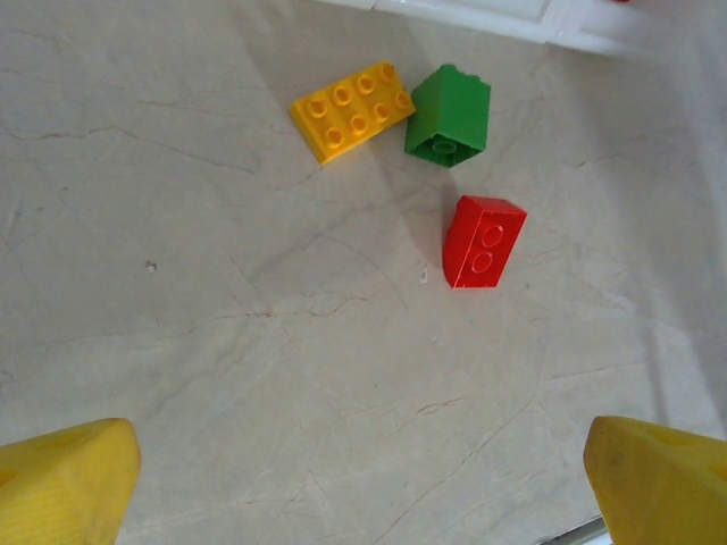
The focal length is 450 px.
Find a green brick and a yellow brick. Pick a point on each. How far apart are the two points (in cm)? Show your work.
Green brick: pixel (449, 112), depth ≈ 22.5 cm
Yellow brick: pixel (353, 110), depth ≈ 22.6 cm
Offset across the image ≈ 4.8 cm
Depth offset = 22.6 - 22.5 = 0.1 cm
Straight-line distance = √(offset across the image² + depth offset²) = √(4.8² + 0.1²) = 4.8 cm
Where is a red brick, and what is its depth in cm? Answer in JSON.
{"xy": [483, 241], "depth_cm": 23.7}
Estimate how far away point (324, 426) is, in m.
0.21
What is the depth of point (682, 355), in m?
0.34
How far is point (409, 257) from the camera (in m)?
0.24
